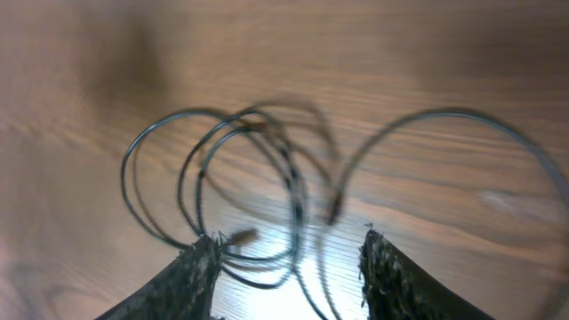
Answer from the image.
point (66, 275) camera distance - 15.3 in
true distance point (509, 197) to point (147, 64) - 14.8 in
point (135, 265) depth - 13.5 in
depth at point (156, 89) - 13.0 in
point (83, 32) or point (509, 197) nearer camera - Point (509, 197)
